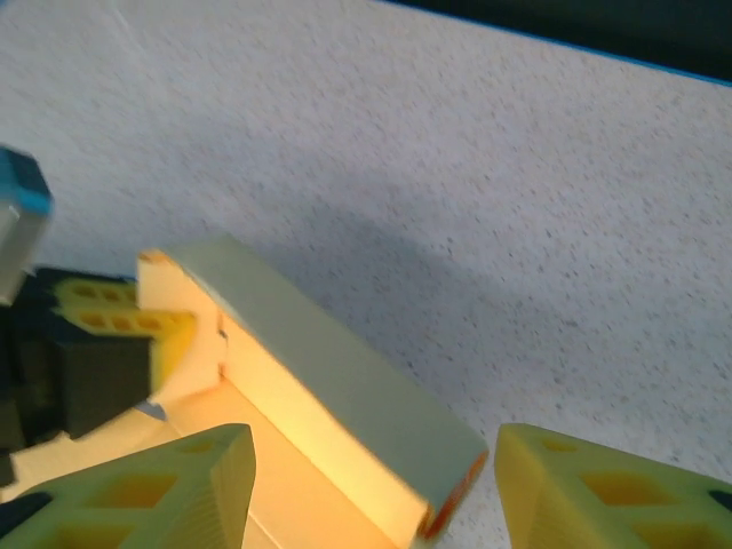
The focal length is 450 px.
The camera's distance to the raised wall at (332, 366) comes out to 165 millimetres.
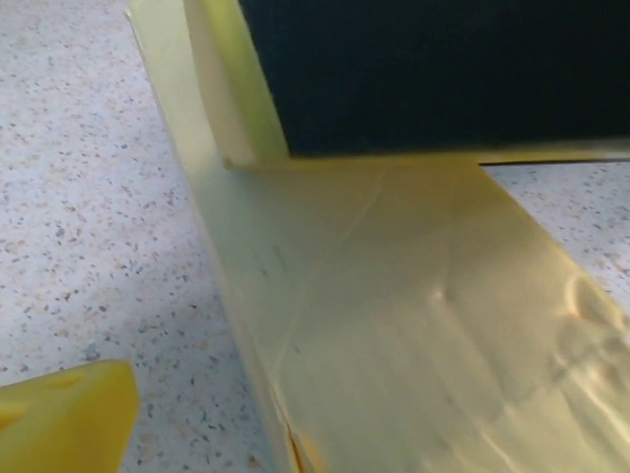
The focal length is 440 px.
The camera's distance to the surface at (554, 199) comes out to 211 millimetres.
